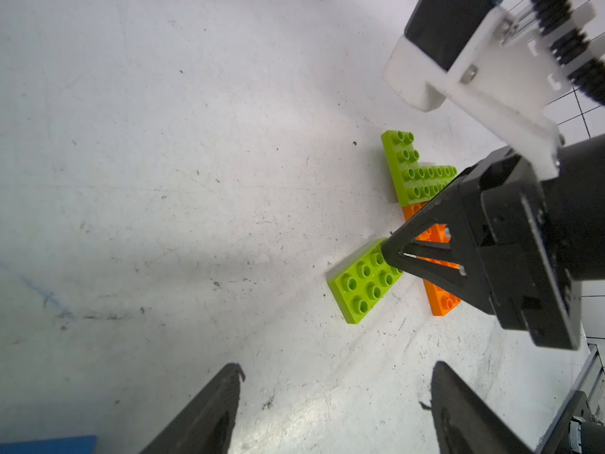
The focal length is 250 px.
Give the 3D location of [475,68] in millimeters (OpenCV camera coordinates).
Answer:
(74, -63, 103)

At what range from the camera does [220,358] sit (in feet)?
0.416

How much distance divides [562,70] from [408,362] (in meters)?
0.187

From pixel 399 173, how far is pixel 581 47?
0.133 meters

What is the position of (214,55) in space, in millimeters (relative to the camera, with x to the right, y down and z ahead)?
(-53, -98, 162)

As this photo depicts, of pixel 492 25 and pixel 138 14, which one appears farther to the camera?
pixel 138 14

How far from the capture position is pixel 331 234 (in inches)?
7.07

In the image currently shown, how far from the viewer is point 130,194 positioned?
12.3 centimetres

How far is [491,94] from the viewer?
4.06 inches

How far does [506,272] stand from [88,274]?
0.167 m

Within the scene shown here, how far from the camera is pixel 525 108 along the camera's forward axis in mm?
99

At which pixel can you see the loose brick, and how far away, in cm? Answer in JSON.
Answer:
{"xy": [363, 283], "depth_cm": 17.1}

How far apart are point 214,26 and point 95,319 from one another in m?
0.166

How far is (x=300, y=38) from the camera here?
0.206m

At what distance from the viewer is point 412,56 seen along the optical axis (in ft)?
0.376

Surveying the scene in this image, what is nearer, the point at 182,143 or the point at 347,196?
the point at 182,143

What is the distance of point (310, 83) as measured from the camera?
0.659 feet

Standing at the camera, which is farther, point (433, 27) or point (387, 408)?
point (387, 408)
